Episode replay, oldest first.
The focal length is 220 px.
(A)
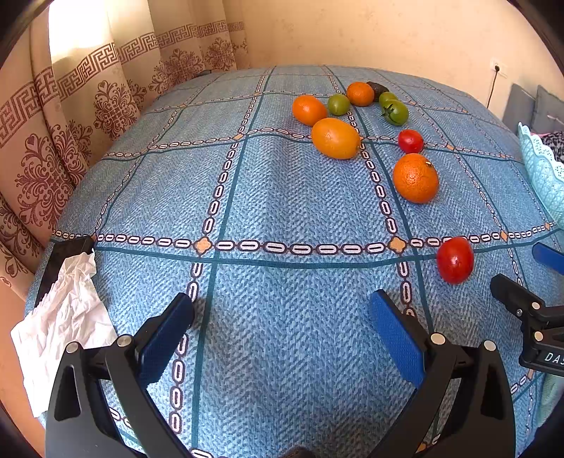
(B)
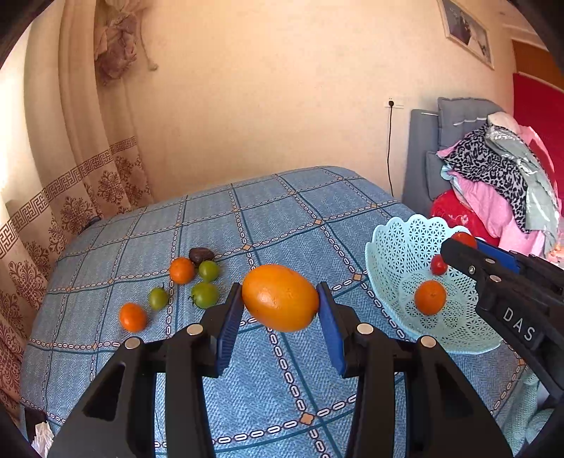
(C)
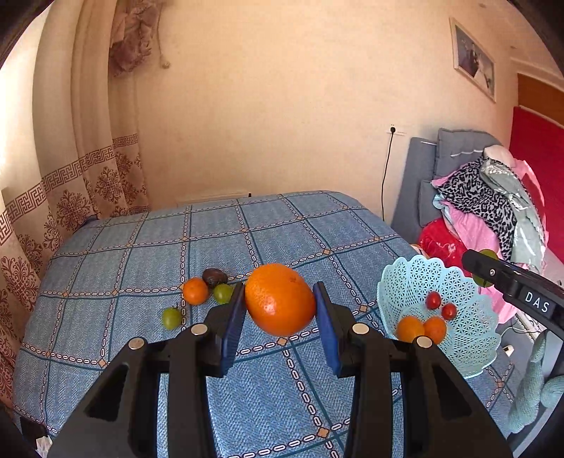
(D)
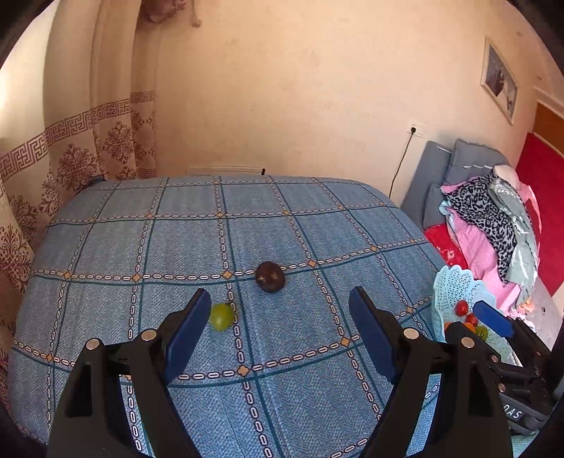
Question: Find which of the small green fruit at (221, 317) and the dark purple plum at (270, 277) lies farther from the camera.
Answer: dark purple plum

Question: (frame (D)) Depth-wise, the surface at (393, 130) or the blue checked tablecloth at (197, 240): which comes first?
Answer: blue checked tablecloth at (197, 240)

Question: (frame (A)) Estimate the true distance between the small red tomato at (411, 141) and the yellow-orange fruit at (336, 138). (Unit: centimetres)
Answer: 8.2

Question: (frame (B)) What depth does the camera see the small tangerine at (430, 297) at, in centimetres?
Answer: 18.3

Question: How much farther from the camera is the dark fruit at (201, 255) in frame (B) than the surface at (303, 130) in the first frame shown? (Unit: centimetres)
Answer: 8.7

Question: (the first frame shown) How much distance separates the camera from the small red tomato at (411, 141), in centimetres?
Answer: 16.7

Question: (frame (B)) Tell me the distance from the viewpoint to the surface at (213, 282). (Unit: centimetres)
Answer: 29.2

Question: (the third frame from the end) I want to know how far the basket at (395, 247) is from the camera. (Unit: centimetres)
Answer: 26.3

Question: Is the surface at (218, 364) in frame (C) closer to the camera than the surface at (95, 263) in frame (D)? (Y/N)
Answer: Y.

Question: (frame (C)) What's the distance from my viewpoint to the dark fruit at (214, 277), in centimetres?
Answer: 30.4

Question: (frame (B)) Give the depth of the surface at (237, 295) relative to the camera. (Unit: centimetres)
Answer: 10.7

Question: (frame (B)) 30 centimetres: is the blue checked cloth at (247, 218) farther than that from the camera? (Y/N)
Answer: Y.

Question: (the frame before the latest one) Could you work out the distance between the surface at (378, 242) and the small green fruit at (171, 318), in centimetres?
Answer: 39.7

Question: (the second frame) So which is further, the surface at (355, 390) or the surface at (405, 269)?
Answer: surface at (405, 269)

